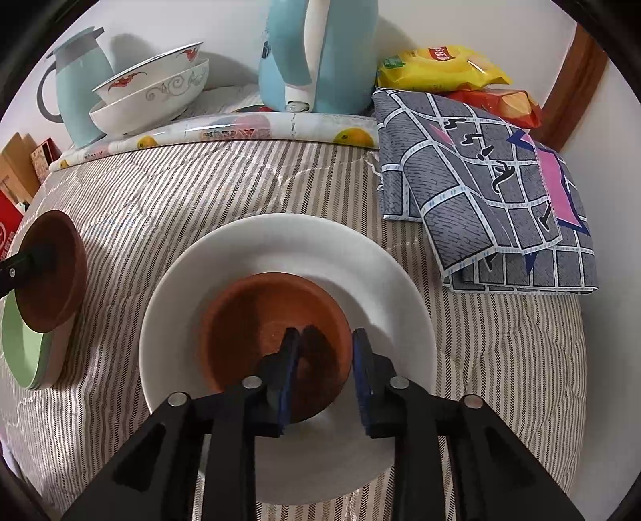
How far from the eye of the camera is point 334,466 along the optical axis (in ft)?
0.254

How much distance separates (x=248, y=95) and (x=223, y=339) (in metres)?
0.355

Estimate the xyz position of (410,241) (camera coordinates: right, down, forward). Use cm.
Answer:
(6.7, -2.4, 18.5)

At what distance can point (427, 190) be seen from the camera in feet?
0.461

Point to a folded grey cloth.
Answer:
(481,192)

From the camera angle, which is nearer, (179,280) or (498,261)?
(179,280)

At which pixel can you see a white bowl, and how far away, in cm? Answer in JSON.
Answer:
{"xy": [281, 241], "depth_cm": 11.4}

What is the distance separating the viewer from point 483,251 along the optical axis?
0.381ft

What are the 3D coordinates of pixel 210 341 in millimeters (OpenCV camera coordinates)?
(-51, 31, 99)

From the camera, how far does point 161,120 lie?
0.225 meters

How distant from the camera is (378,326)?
111 mm

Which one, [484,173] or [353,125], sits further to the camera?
[353,125]

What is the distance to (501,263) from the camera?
0.556 ft

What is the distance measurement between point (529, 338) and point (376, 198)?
18.4cm

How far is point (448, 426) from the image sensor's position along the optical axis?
61 mm

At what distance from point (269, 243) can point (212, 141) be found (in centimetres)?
20.2

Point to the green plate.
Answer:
[24,353]

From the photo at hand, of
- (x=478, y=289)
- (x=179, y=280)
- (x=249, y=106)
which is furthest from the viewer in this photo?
(x=249, y=106)

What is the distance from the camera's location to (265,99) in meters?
0.243

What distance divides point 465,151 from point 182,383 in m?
0.252
